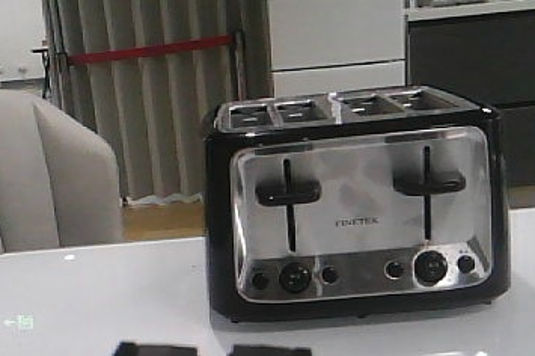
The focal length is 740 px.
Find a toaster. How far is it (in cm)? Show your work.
Position in the image: (356, 202)
Edges: (205, 214), (504, 191)
Apparent span = √((504 − 205)² + (214 − 191)²) = 300 px
True span ≈ 24.7 cm
Distance from the camera = focal length × true span / apparent span = 740 × 24.7 / 300 = 60.9 cm
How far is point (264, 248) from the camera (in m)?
0.632
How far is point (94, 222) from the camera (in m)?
1.670
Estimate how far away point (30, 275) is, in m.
0.855
